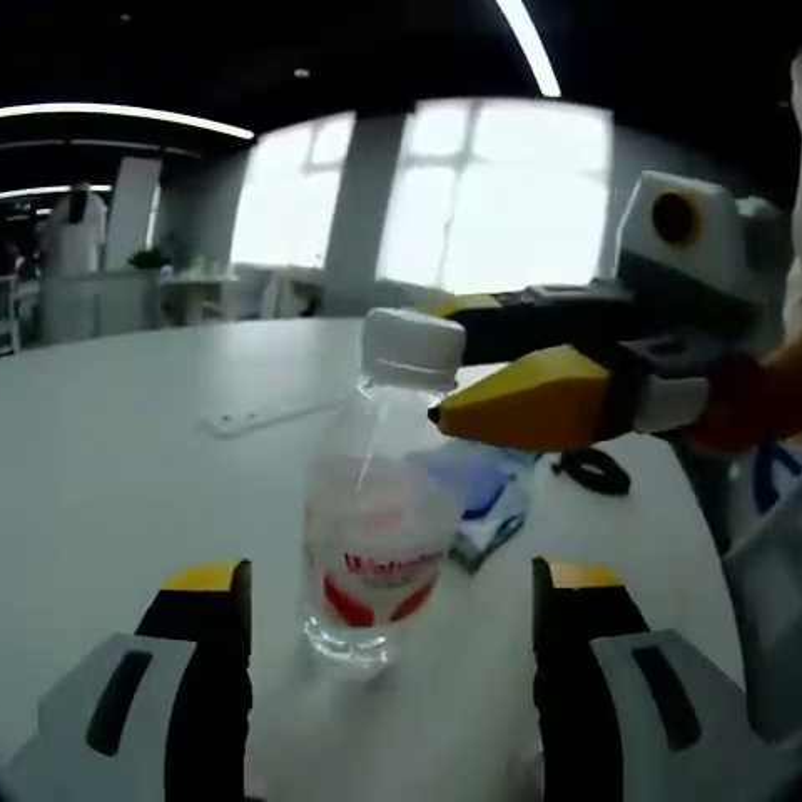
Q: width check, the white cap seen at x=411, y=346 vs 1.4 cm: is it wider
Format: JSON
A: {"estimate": true}
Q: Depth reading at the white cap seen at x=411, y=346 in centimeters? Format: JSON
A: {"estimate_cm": 9.4}
